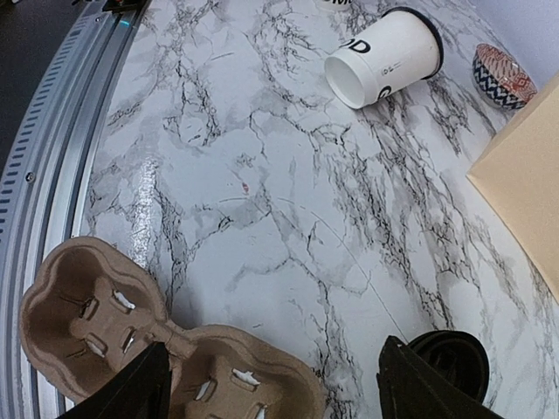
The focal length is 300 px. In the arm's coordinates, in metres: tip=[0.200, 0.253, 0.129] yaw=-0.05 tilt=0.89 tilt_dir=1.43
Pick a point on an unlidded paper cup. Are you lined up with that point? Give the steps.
Unlidded paper cup: at (396, 52)
Going straight down, the gripper lands at: (260, 350)
Error right in the picture ≈ 0.126 m
Error up in the picture ≈ 0.245 m
Picture right, in the arm's axes = (cos(yaw), sin(yaw)) = (cos(-0.05), sin(-0.05)) = (0.999, -0.050)
Picture up, in the arm's axes = (-sin(yaw), cos(yaw)) = (0.050, 0.999)
Move = error right × picture right + error up × picture up = 0.126 × (0.999, -0.050) + 0.245 × (0.050, 0.999) = (0.138, 0.238) m
Target = tip + move = (0.200, 0.253) + (0.138, 0.238) = (0.338, 0.491) m
Length of the move = √(0.138² + 0.238²) = 0.275 m
Lined up (within 0.02 m)? 0.275 ≥ 0.02, so no
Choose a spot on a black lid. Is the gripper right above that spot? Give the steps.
Black lid: at (414, 12)
Going straight down, the gripper lands at: (260, 350)
Error right in the picture ≈ 0.153 m
Error up in the picture ≈ 0.295 m
Picture right, in the arm's axes = (cos(yaw), sin(yaw)) = (cos(-0.05), sin(-0.05)) = (0.999, -0.050)
Picture up, in the arm's axes = (-sin(yaw), cos(yaw)) = (0.050, 0.999)
Move = error right × picture right + error up × picture up = 0.153 × (0.999, -0.050) + 0.295 × (0.050, 0.999) = (0.168, 0.287) m
Target = tip + move = (0.200, 0.253) + (0.168, 0.287) = (0.368, 0.540) m
Length of the move = √(0.168² + 0.287²) = 0.333 m
Lined up (within 0.02 m)? 0.333 ≥ 0.02, so no
